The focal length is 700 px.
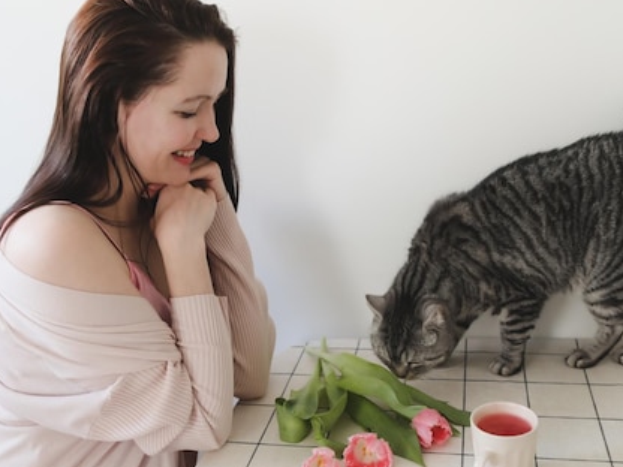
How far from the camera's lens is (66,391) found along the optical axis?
1.02 m

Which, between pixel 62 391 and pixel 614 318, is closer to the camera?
pixel 62 391

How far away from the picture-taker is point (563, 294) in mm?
1347

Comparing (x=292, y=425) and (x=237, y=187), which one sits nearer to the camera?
(x=292, y=425)

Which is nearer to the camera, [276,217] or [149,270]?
[149,270]

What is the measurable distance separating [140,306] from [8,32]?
2.70ft

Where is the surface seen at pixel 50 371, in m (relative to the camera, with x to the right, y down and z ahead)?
(-0.38, 0.20, 1.02)

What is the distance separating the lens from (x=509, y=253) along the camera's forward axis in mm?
1282

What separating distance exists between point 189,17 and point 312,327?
2.43 ft

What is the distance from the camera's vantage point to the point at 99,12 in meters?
1.01

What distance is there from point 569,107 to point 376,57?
0.37m

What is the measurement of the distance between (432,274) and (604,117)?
16.7 inches

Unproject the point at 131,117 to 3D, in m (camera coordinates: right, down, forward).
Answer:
(-0.27, -0.17, 1.04)

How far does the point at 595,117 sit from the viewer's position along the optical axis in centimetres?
126

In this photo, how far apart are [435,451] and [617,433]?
280 millimetres

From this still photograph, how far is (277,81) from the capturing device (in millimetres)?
1387

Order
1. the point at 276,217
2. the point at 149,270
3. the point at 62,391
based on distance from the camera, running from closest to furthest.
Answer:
the point at 62,391, the point at 149,270, the point at 276,217

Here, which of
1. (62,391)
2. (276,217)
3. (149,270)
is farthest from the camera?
(276,217)

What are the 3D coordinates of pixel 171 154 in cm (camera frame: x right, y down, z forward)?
(-22, -12, 110)

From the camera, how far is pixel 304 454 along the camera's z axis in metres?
1.06

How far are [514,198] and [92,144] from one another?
74 centimetres

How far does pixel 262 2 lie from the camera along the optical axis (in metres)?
1.35

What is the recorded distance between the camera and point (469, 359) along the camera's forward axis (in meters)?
1.35
